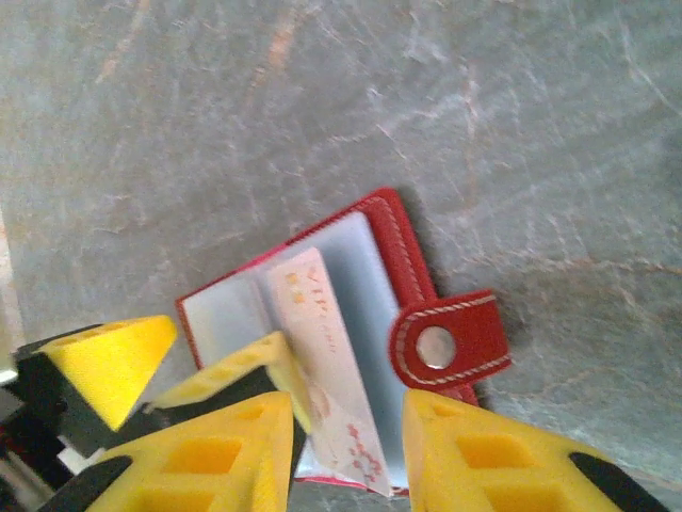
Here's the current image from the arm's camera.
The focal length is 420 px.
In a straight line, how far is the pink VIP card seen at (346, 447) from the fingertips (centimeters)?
7.1 cm
